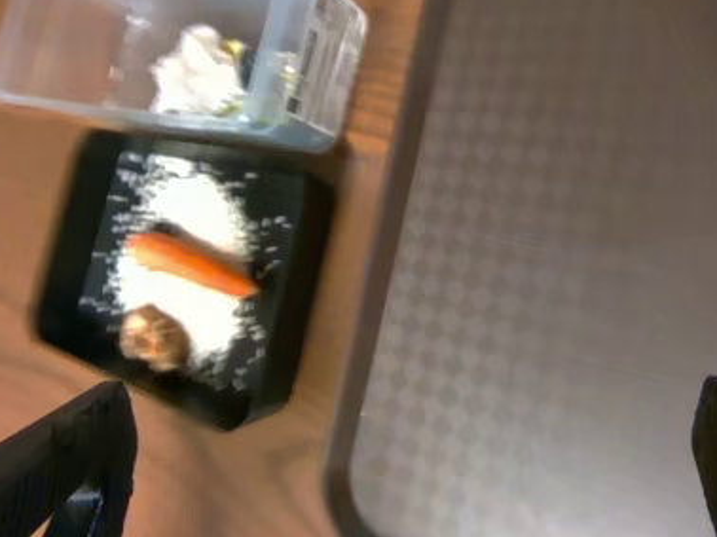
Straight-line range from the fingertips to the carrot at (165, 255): 16.6 inches.
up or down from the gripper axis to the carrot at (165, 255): Down.
